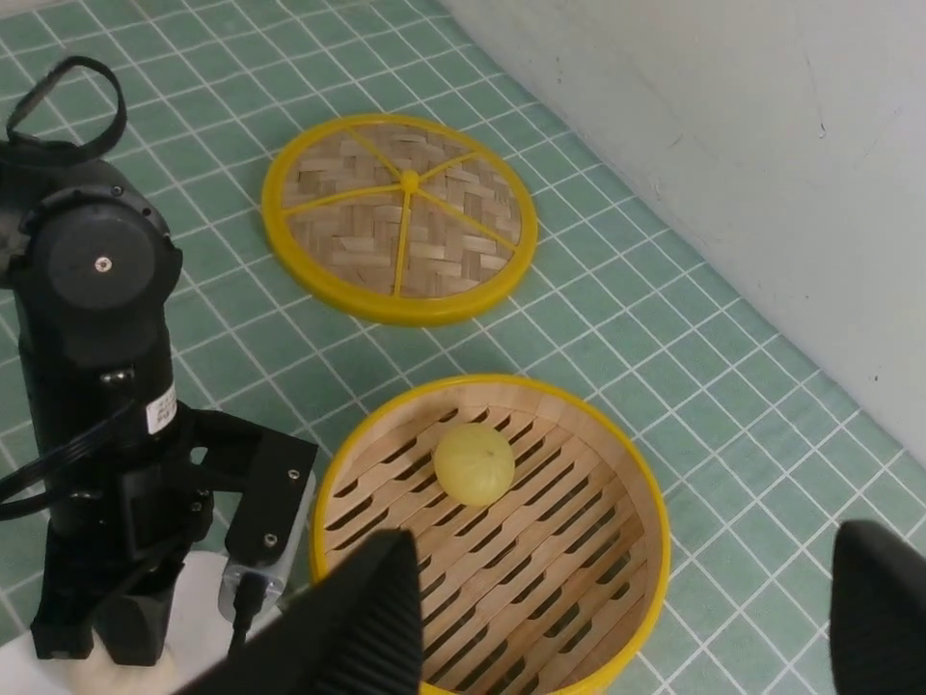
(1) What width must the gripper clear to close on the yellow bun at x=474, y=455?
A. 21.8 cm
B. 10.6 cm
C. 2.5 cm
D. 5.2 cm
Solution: D.
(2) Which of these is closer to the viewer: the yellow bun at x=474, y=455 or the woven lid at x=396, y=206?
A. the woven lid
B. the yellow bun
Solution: B.
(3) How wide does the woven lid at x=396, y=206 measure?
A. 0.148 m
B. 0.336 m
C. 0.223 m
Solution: C.
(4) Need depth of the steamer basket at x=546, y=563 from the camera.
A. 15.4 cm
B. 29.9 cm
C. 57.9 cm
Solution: C.
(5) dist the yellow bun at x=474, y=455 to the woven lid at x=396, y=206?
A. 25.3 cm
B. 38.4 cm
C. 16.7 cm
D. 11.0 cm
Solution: A.
